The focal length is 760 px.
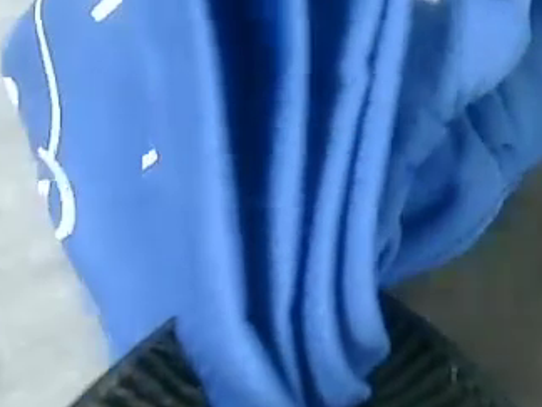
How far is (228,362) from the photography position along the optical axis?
0.103 m

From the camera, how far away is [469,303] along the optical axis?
0.191 m

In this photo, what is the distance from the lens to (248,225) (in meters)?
0.105

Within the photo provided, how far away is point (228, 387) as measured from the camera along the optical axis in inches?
4.09

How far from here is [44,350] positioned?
238mm

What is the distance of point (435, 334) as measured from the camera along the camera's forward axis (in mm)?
115

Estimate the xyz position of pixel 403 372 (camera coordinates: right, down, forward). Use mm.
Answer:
(19, 24, 108)

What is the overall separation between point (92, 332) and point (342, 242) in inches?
5.96

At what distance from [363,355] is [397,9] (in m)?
0.048

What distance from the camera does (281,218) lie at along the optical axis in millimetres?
102

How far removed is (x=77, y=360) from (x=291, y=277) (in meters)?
0.153

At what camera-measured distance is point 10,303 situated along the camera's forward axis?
23.9 cm

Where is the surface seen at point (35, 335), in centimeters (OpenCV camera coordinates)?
(-7.1, 4.0, 23.8)

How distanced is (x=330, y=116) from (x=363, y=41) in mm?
11

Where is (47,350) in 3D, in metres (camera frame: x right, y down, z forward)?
(-0.067, 0.044, 0.238)

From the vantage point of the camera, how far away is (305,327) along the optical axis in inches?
4.05

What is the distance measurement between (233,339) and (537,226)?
0.112 meters
